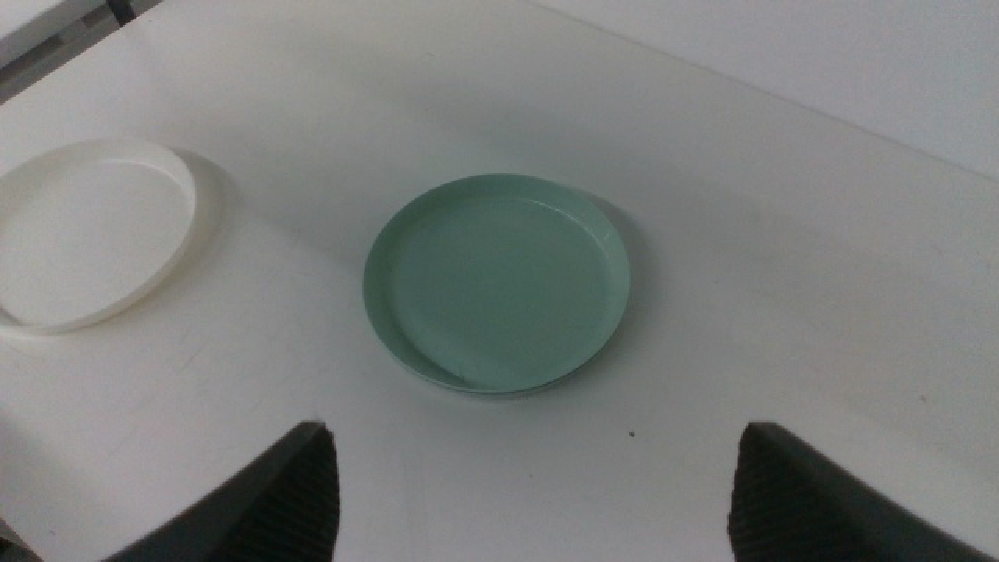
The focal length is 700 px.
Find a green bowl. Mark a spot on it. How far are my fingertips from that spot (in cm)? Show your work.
Where the fingertips would meet: pixel (532, 475), depth ≈ 11.9 cm
Green bowl: pixel (497, 273), depth ≈ 51.1 cm
Ahead = object depth - fingertip depth = 51.1 - 11.9 = 39.2 cm
Right of the fingertips ≈ -0.1 cm
Down from the fingertips ≈ -4.0 cm
Total distance = √(ahead² + right² + down²) = √(39.2² + (-0.1)² + (-4.0)²) = 39.4 cm
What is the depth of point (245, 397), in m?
0.47
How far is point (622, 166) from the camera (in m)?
0.57
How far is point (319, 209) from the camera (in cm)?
56.6
